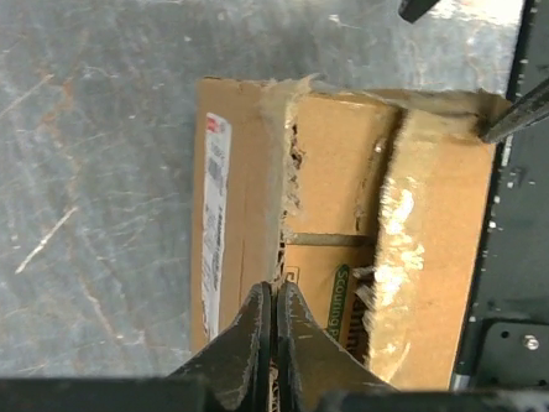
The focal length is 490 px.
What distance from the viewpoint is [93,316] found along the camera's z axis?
0.359 metres

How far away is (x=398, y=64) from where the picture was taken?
33.1 cm

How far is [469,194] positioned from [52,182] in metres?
0.271

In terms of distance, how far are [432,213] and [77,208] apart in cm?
24.8

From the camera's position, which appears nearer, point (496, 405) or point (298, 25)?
point (496, 405)

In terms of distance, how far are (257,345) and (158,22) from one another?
27.6cm

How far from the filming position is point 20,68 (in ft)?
1.058

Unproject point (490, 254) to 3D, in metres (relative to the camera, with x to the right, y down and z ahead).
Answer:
(0.162, 0.036, 0.360)

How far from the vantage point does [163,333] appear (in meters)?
0.365

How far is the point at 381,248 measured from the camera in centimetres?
19.7

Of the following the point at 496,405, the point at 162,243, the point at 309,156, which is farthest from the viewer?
the point at 162,243

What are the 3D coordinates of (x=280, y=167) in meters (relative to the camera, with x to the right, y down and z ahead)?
(0.002, -0.011, 0.141)

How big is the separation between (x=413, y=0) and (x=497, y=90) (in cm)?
17.4

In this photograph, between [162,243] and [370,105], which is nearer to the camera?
[370,105]

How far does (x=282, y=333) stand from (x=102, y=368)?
1.027 ft

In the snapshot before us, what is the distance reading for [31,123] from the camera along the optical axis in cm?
33.0

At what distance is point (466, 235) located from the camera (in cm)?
21.5

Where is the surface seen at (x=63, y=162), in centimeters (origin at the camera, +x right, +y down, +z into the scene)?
(-14.5, -3.0, 33.6)

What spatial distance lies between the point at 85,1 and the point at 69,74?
4.7cm

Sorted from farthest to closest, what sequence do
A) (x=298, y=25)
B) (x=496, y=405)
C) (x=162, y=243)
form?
(x=162, y=243)
(x=298, y=25)
(x=496, y=405)

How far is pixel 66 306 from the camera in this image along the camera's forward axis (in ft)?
1.171

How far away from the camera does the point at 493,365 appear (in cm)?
36.9
